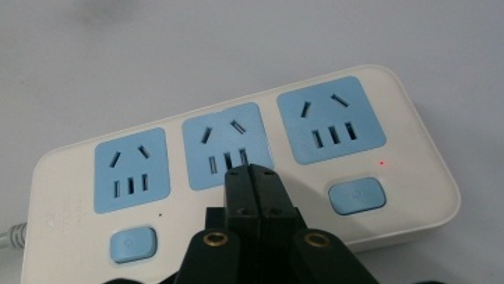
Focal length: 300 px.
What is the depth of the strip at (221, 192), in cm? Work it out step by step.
Real size ~ 16.3 cm
Edge pixels: (25, 242), (431, 140)
Apparent size = sqrt((431 - 25)**2 + (242 - 140)**2) = 419 px
Depth = focal length * real size / apparent size = 300 * 16.3 / 419 = 11.7 cm
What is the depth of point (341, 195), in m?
0.105
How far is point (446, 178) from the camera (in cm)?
10.1
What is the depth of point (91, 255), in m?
0.118
